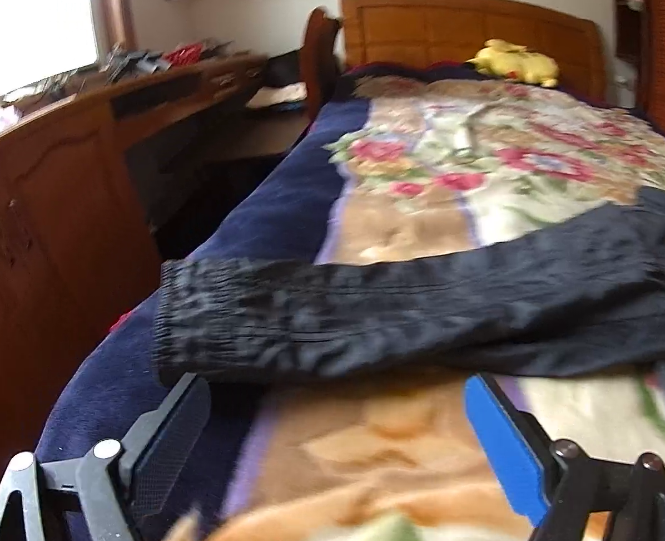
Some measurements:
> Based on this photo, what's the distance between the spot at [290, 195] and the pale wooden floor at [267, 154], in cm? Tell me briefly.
I can't answer that: there isn't a pale wooden floor in the photo.
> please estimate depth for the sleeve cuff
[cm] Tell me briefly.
The depth is 18.0cm.
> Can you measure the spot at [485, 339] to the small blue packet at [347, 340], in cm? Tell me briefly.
The camera can't see the small blue packet from here.
